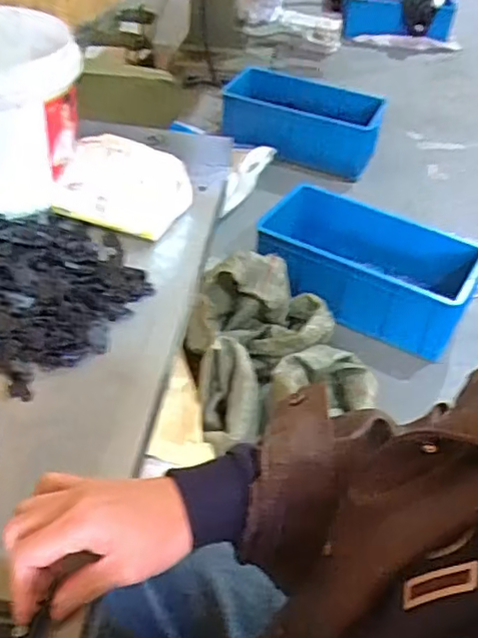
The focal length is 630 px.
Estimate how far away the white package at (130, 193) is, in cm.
63.5
